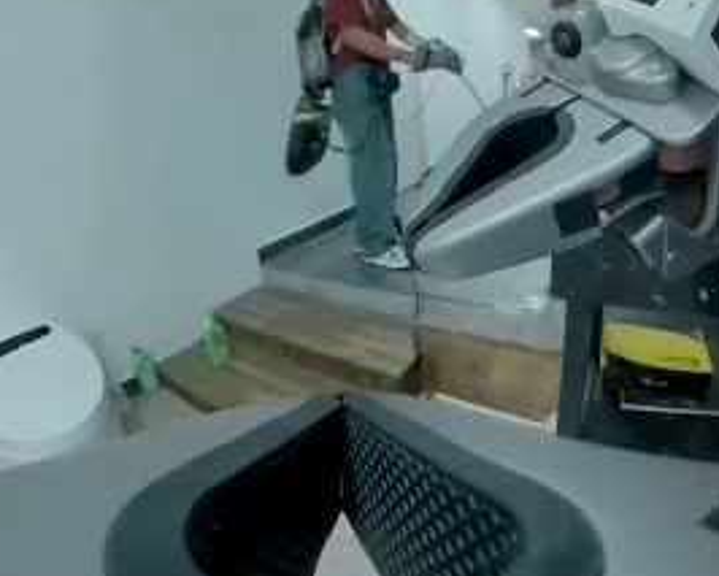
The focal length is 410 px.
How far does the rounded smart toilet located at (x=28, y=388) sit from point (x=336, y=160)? Roughly 6.8 feet in a straight line.
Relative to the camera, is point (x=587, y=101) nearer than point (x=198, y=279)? Yes
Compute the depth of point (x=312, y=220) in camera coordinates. Roughly 8.0 feet from the viewpoint.
